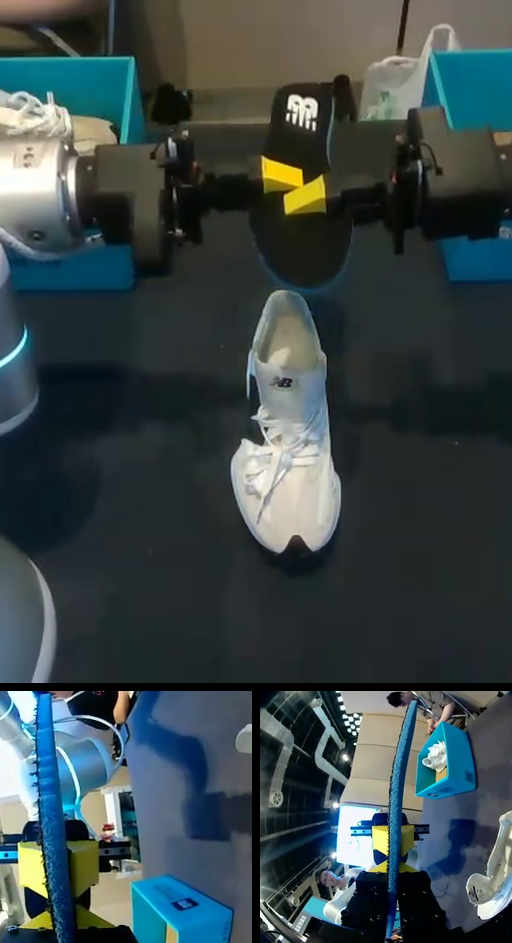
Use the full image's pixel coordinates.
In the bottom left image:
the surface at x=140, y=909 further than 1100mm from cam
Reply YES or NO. NO.
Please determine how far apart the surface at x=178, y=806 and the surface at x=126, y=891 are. Roughly 2272mm in a straight line.
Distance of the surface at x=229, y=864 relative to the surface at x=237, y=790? My estimate is 150mm.
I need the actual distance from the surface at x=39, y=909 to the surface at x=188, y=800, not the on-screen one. Approximately 463mm.
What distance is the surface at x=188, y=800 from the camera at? Roughly 547mm from the viewpoint.
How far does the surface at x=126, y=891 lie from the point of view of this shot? I'd estimate 2645mm.
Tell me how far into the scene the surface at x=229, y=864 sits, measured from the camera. Maybe 403mm.
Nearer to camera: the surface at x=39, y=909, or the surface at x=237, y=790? The surface at x=39, y=909 is closest.
